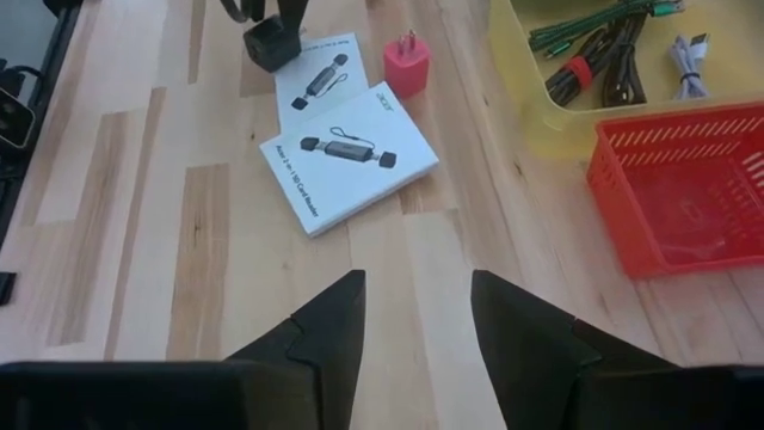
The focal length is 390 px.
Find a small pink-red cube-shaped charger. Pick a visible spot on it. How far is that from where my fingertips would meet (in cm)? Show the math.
Where the fingertips would meet: at (420, 283), depth ≈ 10.9 cm
Small pink-red cube-shaped charger: at (407, 66), depth ≈ 32.9 cm
Forward = object depth - fingertip depth = 32.9 - 10.9 = 22.0 cm
Right of the fingertips ≈ 1.0 cm
Down from the fingertips ≈ -14.7 cm
Total distance = √(forward² + right² + down²) = √(22.0² + 1.0² + (-14.7)²) = 26.5 cm
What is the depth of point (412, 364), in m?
0.259
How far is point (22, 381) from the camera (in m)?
0.036
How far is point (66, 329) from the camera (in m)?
0.275
